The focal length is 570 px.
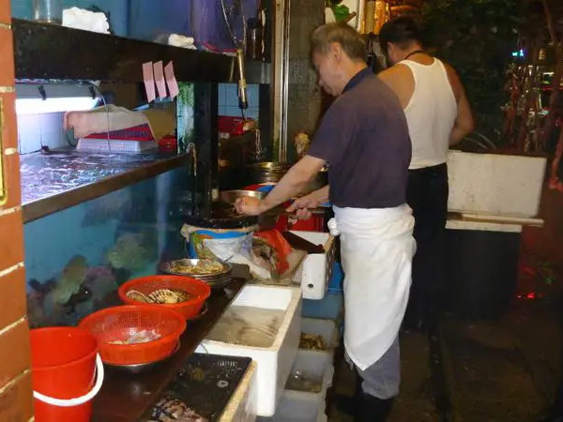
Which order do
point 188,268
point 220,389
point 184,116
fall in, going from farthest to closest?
point 184,116
point 188,268
point 220,389

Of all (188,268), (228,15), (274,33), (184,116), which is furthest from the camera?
(274,33)

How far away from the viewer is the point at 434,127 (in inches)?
151

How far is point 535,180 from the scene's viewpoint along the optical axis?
4366 mm

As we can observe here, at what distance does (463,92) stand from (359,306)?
1972 mm

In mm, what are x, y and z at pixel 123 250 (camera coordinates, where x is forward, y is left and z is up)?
(2777, 767, -193)

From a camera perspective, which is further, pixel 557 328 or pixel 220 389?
pixel 557 328

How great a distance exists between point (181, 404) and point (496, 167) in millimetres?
3333

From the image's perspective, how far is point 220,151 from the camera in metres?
3.76

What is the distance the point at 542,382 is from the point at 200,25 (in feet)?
10.1

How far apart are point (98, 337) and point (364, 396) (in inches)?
68.0

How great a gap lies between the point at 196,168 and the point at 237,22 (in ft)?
4.56

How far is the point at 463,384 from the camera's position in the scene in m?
3.59

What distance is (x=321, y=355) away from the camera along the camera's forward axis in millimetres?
3128

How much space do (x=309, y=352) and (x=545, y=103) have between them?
9065 millimetres

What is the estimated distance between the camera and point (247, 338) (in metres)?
2.61

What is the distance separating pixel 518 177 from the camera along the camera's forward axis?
4375mm

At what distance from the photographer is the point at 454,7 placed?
209 inches

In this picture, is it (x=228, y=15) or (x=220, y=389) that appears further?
(x=228, y=15)

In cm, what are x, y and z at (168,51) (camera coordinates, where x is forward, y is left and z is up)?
(235, 46, 66)

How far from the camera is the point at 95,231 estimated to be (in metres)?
2.56

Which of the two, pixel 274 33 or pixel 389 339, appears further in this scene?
pixel 274 33

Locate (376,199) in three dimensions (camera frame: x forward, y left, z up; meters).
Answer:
(2.85, -0.48, 0.06)
